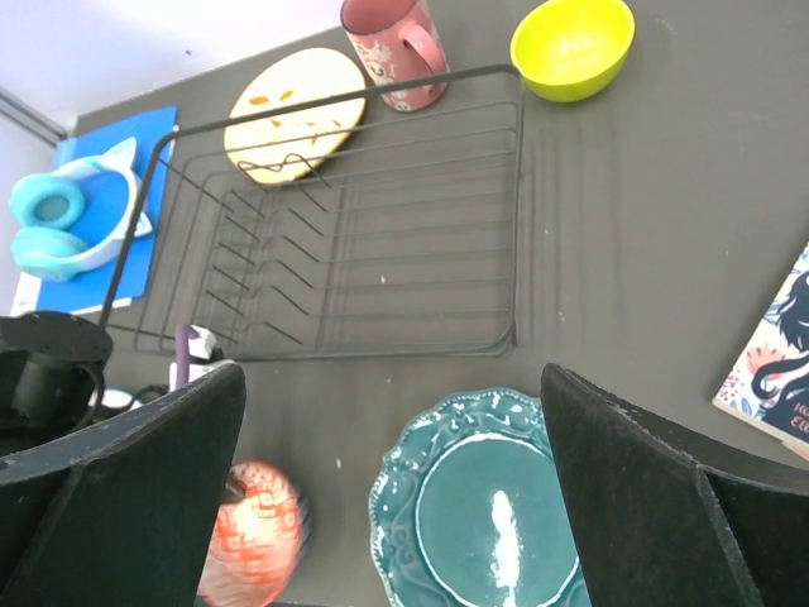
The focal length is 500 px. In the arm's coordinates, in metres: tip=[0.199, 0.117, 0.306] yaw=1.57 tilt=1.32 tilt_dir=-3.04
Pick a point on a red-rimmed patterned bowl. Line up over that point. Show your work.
Red-rimmed patterned bowl: at (259, 531)
Where the gripper would land: (527, 472)
Gap right in the picture ≈ -0.200 m
Gap up in the picture ≈ -0.043 m
Picture right, in the arm's axes = (cos(yaw), sin(yaw)) = (cos(1.57), sin(1.57)) = (0.001, 1.000)
Picture up, in the arm's axes = (-sin(yaw), cos(yaw)) = (-1.000, 0.001)
Move = gap right × picture right + gap up × picture up = -0.200 × (0.001, 1.000) + (-0.043) × (-1.000, 0.001) = (0.043, -0.200) m
Goal = tip + move = (0.199, 0.117) + (0.043, -0.200) = (0.242, -0.083) m
Length of the move = √(0.043² + (-0.200)²) = 0.205 m
Lined up to begin with (within 0.02 m)? 0.205 ≥ 0.02, so no
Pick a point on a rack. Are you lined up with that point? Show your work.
Rack: at (381, 253)
Where the gripper would land: (527, 472)
Gap right in the picture ≈ -0.130 m
Gap up in the picture ≈ 0.227 m
Picture right, in the arm's axes = (cos(yaw), sin(yaw)) = (cos(1.57), sin(1.57)) = (0.001, 1.000)
Picture up, in the arm's axes = (-sin(yaw), cos(yaw)) = (-1.000, 0.001)
Move = gap right × picture right + gap up × picture up = -0.130 × (0.001, 1.000) + 0.227 × (-1.000, 0.001) = (-0.227, -0.130) m
Goal = tip + move = (0.199, 0.117) + (-0.227, -0.130) = (-0.028, -0.013) m
Length of the move = √((-0.227)² + (-0.130)²) = 0.262 m
Lined up (within 0.02 m)? 0.262 ≥ 0.02, so no
